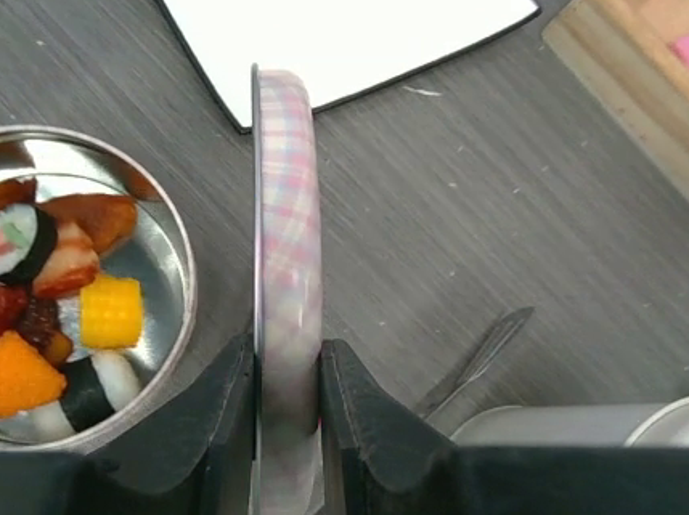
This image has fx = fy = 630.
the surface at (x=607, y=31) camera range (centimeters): 39
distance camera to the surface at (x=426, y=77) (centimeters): 40
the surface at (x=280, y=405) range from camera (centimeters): 13
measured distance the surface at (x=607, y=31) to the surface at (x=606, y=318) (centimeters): 17
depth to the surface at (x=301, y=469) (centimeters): 13
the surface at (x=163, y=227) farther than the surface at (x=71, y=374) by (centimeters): 6
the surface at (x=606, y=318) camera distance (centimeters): 39
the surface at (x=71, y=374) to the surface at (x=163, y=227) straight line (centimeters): 9
